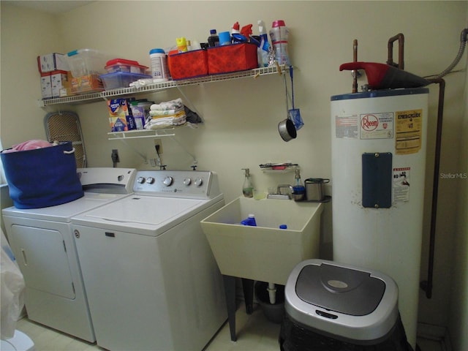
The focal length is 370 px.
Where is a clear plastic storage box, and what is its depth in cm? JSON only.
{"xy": [120, 79], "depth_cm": 219.4}
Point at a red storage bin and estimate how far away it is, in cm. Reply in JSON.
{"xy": [232, 58], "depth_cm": 179.0}
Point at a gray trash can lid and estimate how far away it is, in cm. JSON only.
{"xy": [340, 289], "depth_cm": 136.1}
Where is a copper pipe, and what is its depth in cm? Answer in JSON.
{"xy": [355, 61], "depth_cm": 168.5}
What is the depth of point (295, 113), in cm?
189.5
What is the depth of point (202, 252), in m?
1.955
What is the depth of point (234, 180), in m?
2.246
